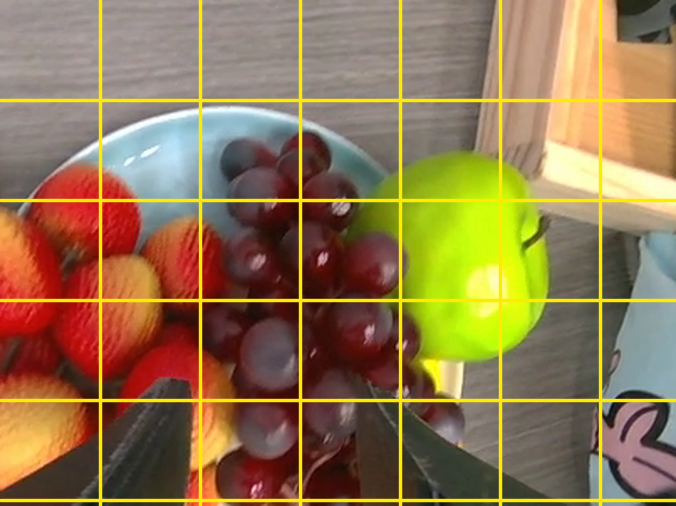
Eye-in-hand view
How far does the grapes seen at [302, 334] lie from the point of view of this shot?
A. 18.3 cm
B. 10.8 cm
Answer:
A.
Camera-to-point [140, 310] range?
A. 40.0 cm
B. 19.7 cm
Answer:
B.
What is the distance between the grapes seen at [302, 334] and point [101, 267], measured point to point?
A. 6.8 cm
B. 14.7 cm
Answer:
A.
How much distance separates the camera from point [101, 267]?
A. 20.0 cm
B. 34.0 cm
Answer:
A.
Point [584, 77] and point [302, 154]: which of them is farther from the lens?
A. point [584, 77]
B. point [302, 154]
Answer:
A.
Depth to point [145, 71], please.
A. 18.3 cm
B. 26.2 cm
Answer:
B.
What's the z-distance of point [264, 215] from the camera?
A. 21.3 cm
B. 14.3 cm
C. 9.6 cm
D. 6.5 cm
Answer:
A.
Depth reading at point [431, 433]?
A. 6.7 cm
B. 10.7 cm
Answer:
B.
